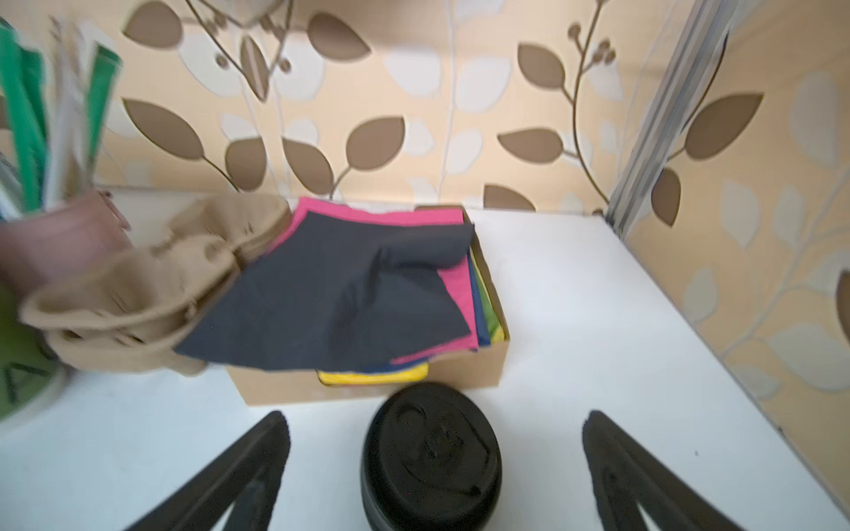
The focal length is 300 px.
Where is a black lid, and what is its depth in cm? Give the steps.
Position in the image: (430, 444)
Edge pixels: (362, 456), (500, 456)
Span in the image = 500 - 362 = 138 px
Physical span: about 8.3 cm
Distance from the camera = focal length * physical span / span in the image = 300 * 8.3 / 138 = 18.0 cm
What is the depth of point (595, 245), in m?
0.44
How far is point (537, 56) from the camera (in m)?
0.42
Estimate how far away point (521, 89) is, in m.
0.44
